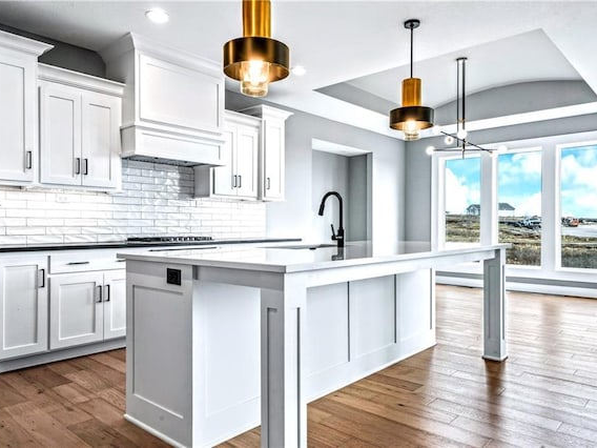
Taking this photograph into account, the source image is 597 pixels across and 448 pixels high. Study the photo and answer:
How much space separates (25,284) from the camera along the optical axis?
314 centimetres

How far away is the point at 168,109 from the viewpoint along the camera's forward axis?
4.04 m

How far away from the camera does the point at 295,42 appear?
390 cm

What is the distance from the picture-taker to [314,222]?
7.48m

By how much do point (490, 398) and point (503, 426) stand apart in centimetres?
38

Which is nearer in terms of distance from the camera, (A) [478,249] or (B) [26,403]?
(B) [26,403]

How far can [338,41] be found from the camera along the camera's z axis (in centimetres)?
390

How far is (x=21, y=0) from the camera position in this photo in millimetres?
3166

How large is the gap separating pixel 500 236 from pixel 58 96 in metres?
6.49

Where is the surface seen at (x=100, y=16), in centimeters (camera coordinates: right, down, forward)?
(-150, -157, 341)

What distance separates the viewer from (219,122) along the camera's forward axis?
4.47 meters

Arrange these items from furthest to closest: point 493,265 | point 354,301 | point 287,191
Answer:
point 287,191
point 493,265
point 354,301

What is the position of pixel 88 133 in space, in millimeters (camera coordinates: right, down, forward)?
(-1728, -749, 3726)

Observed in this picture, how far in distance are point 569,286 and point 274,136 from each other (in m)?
4.70

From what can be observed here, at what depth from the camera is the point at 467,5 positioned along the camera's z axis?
3.25 meters

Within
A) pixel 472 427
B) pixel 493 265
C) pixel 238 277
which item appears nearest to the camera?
pixel 238 277

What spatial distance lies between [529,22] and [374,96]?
3221 mm

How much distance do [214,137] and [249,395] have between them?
282 centimetres

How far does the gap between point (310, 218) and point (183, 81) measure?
2983mm

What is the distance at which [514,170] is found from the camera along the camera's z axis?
718 centimetres

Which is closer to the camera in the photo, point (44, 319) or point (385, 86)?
point (44, 319)

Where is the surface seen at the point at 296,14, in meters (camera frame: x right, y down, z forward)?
(-0.01, -1.57, 3.39)

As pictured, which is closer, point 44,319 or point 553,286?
point 44,319
